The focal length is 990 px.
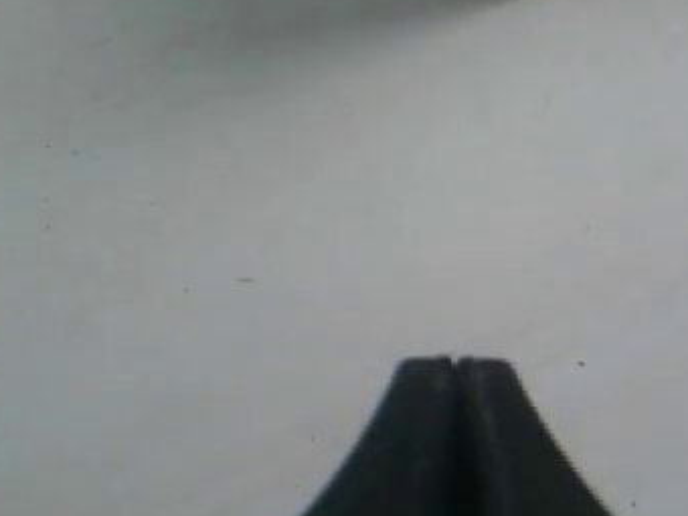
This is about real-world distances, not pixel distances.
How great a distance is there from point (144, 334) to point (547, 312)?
11.9 centimetres

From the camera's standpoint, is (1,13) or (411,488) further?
(1,13)

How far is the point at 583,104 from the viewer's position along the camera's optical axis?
29.8 cm

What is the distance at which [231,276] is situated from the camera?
30.3cm

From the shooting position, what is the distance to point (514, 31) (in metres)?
0.30

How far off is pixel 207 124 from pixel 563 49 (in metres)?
0.11

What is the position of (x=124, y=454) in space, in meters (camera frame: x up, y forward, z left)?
(-0.056, 0.303, 0.062)

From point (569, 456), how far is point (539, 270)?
55 millimetres

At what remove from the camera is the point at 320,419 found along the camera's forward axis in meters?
0.30

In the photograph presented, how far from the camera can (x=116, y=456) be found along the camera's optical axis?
0.994 ft

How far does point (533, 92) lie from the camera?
299 millimetres

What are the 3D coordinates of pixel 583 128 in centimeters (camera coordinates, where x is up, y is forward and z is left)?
(3.9, 29.8, -7.3)

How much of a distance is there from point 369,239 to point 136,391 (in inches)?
3.14

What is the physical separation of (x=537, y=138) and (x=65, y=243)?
0.471 ft

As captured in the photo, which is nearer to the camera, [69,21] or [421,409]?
[421,409]

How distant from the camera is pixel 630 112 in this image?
0.975ft

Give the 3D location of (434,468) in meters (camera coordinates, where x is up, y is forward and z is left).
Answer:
(-0.019, 0.092, -0.008)

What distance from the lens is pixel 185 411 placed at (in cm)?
30.2

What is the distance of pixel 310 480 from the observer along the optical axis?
0.982ft
